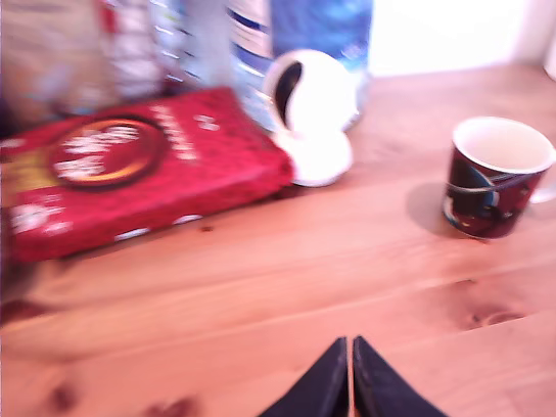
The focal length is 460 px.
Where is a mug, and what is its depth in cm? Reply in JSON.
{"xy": [495, 176], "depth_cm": 36.5}
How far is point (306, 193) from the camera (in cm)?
45.1
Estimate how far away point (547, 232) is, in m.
0.429
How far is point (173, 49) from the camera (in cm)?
48.2
